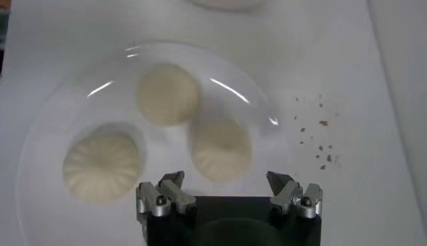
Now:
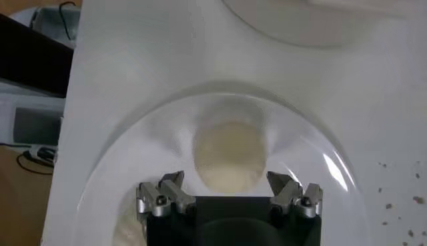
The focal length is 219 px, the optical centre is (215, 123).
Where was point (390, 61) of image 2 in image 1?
[292, 22]
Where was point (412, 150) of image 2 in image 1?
[315, 86]
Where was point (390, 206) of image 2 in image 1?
[303, 129]
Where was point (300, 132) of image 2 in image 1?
[225, 73]
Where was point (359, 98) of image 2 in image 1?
[271, 49]
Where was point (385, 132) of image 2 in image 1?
[294, 74]
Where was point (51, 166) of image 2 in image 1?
out of view
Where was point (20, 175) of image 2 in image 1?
out of view
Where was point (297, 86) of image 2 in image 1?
[221, 42]
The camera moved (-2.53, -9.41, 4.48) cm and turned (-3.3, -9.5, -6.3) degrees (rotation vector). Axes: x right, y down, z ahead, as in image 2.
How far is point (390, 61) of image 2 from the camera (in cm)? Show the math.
Same point in image 1: (292, 22)
Lens distortion: small
Without the rotation = (292, 22) rotated by (3.3, 9.5, 6.3) degrees = (352, 9)
Parallax in y = 9 - 61 = -52 px
Pixels from centre = 9 - 123 = -114 px
Depth = (focal length × move down - pixels from centre × move ahead) / parallax = (219 × (-9.41) - (-114) × 4.48) / (-52) = (-2060.79 - (-510.72)) / (-52) = -1550.07 / (-52) = 29.8 cm
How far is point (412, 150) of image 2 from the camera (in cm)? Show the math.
Same point in image 1: (315, 86)
Lens distortion: small
Without the rotation = (315, 86) rotated by (3.3, 9.5, 6.3) degrees = (369, 83)
Parallax in y = 83 - 150 = -67 px
Pixels from centre = 83 - 123 = -40 px
Depth = (focal length × move down - pixels from centre × move ahead) / parallax = (219 × (-9.41) - (-40) × 4.48) / (-67) = (-2060.79 - (-179.2)) / (-67) = -1881.59 / (-67) = 28.1 cm
